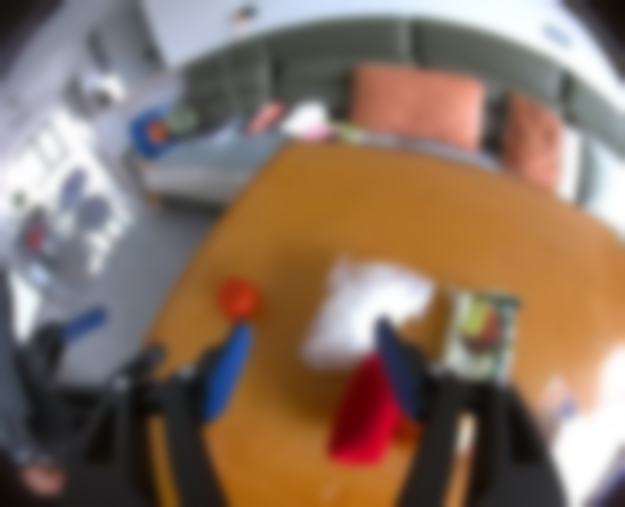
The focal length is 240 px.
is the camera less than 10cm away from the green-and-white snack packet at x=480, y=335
no
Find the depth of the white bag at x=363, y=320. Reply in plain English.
Relative to the camera, the white bag at x=363, y=320 sits at a depth of 15.9cm.
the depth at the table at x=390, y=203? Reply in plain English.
The z-distance from the camera to the table at x=390, y=203 is 27.7cm.
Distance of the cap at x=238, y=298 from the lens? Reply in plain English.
The distance between the camera and the cap at x=238, y=298 comes out to 20.6cm.
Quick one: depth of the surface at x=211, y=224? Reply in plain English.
The camera depth at the surface at x=211, y=224 is 133.6cm.
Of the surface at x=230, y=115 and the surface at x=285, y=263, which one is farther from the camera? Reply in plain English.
Of the surface at x=285, y=263 and the surface at x=230, y=115, the more distant from the viewpoint is the surface at x=230, y=115.
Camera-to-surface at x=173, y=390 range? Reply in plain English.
The photo places the surface at x=173, y=390 at a depth of 6.0cm.
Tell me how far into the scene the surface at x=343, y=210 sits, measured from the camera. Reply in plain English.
The surface at x=343, y=210 is at a depth of 28.3cm.
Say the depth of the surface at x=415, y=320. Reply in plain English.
In this image, the depth of the surface at x=415, y=320 is roughly 19.6cm.
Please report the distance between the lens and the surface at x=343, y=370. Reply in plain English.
The distance from the camera to the surface at x=343, y=370 is 16.2cm.
